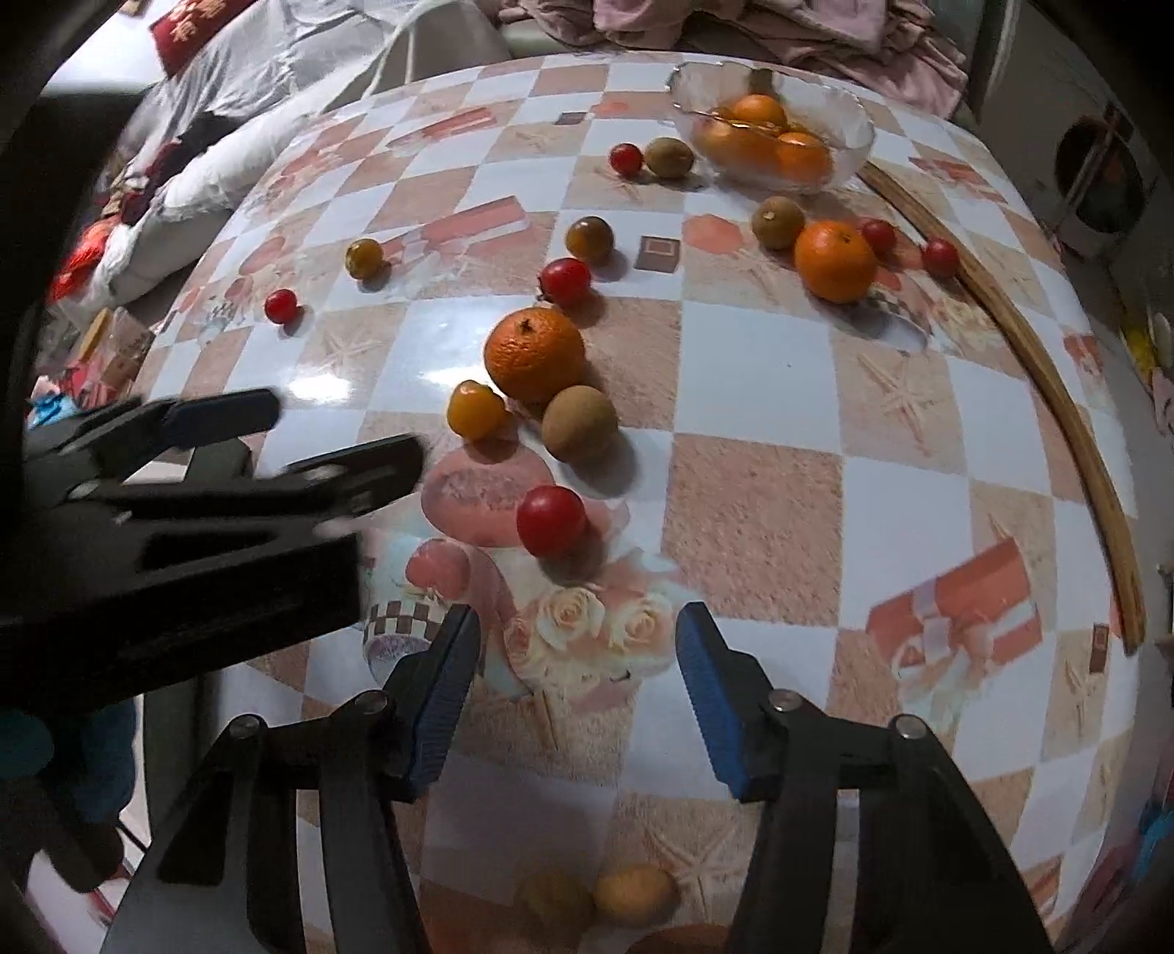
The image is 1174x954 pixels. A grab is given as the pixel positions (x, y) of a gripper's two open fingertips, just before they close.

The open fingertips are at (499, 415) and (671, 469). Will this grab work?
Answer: No

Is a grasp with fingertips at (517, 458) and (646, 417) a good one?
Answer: Yes

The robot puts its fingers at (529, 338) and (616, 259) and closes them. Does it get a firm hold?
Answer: No

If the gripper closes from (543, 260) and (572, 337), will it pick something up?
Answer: No

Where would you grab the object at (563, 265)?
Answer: [[507, 318], [627, 270]]

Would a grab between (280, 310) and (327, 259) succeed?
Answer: No

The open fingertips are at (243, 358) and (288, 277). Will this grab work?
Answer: No

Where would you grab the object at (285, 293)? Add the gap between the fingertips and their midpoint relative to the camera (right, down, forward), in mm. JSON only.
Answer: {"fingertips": [[263, 338], [310, 285]], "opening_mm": 43, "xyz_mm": [-175, -115, 215]}

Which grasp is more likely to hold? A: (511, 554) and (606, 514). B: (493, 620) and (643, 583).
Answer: A

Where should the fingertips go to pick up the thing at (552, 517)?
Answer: [[484, 536], [630, 509]]

